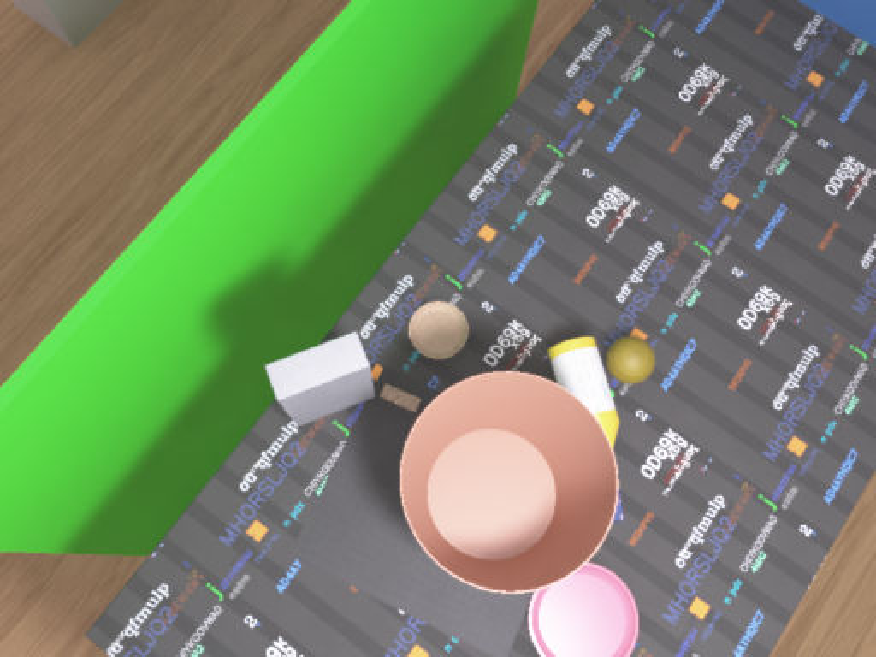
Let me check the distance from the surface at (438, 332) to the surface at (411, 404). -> 11.3 centimetres
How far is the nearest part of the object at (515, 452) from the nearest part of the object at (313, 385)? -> 8.6 centimetres
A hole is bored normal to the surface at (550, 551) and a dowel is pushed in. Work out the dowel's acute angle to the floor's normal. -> 77°
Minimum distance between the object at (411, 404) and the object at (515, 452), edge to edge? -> 5.8 centimetres
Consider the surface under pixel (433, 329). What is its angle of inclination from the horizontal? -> 0°
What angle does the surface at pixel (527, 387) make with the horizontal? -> 85°
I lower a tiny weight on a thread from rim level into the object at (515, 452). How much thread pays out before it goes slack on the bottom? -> 20.2 centimetres
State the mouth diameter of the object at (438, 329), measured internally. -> 8.1 centimetres
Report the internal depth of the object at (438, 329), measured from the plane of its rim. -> 1.2 centimetres
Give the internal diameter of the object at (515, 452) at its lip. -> 24.3 centimetres
